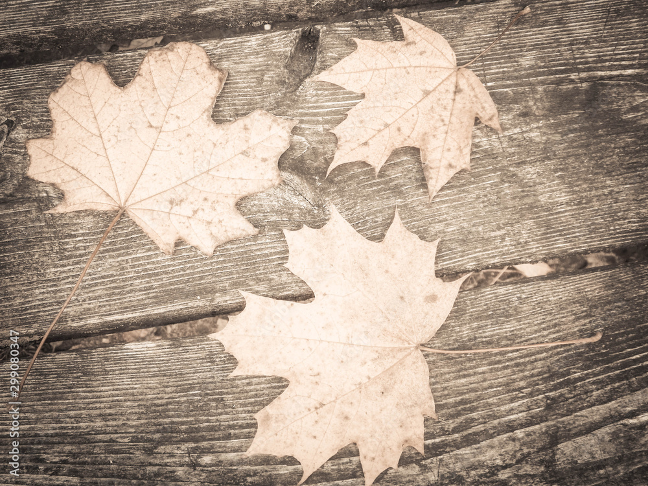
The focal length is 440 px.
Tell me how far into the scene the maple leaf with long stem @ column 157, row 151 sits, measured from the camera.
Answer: 19.6 cm, roughly.
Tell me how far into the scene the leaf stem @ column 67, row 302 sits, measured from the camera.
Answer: 20.0 cm, roughly.
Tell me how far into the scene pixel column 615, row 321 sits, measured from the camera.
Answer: 20.7 cm, roughly.
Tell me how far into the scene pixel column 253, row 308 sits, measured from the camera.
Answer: 19.2 cm, roughly.
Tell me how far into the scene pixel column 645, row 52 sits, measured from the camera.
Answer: 21.1 cm, roughly.
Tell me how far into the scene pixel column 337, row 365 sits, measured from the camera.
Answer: 18.9 cm, roughly.
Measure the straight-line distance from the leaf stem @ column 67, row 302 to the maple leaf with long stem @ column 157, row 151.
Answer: Around 7.9 cm.
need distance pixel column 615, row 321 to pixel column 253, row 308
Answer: I'd say 16.7 cm.
